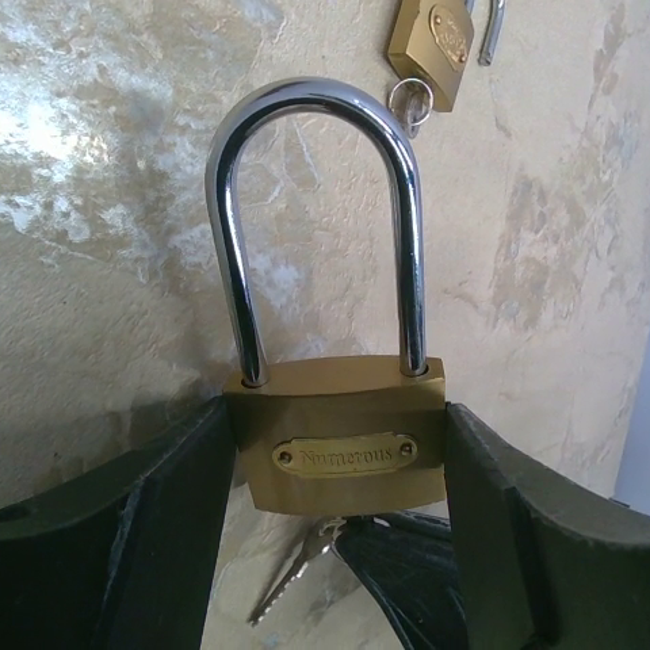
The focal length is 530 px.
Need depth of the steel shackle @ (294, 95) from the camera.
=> ~0.099 m
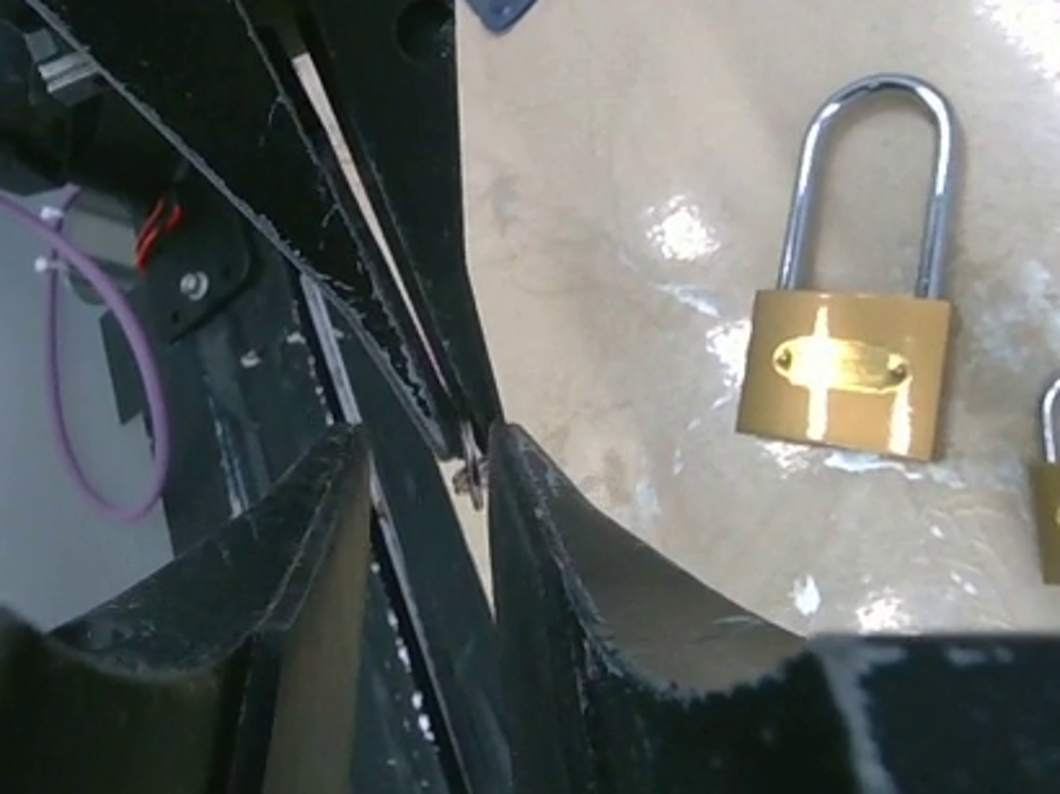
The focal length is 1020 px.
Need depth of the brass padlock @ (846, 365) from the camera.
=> ~0.290 m
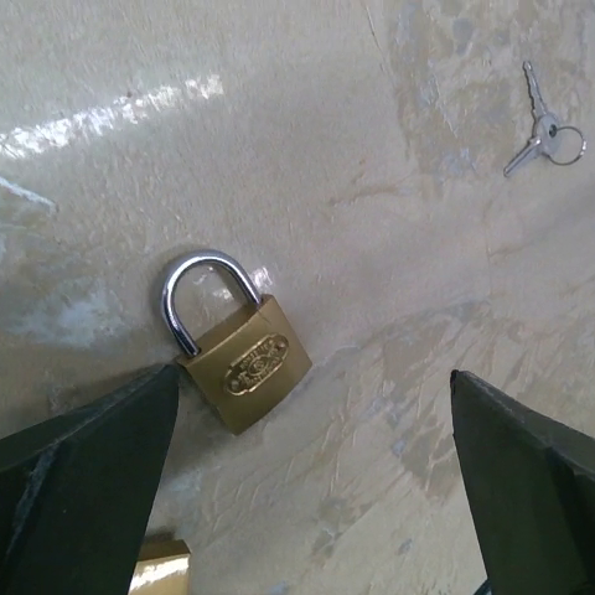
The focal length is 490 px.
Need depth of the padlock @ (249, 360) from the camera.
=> ~0.156 m
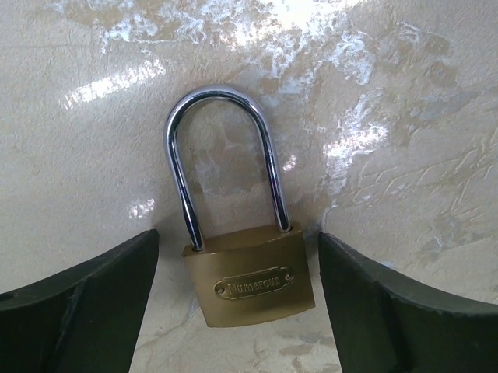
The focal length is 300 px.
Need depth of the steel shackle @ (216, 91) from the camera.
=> ~0.122 m
